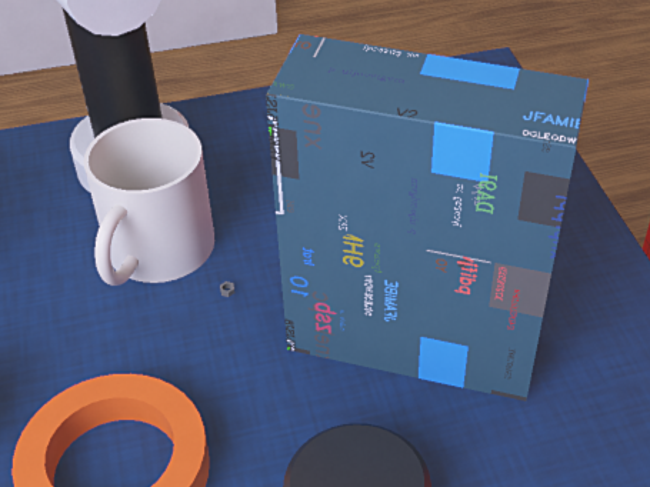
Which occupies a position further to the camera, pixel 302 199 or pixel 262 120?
pixel 262 120

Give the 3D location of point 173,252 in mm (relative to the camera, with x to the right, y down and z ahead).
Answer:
(-107, 6, 714)

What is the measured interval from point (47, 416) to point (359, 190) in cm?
24.1

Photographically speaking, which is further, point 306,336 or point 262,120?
point 262,120

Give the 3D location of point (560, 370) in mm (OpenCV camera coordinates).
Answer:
(158, 85, 664)

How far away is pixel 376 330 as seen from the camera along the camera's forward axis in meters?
0.64

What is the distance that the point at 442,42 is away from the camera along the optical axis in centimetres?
199.7

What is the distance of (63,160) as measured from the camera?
82.9 centimetres

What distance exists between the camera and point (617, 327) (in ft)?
2.26

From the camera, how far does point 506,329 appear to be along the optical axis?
0.60 m

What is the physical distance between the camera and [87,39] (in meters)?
0.70

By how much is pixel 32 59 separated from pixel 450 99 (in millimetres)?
1568

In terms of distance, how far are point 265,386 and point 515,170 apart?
0.24 metres

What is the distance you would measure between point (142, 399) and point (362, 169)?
0.21 meters

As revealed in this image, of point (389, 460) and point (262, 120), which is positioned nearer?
point (389, 460)

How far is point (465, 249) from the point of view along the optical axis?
566 mm

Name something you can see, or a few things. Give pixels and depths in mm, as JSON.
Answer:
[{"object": "box", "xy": [419, 209], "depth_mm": 555}, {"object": "mug", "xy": [153, 217], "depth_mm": 686}]

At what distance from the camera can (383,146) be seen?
1.740ft
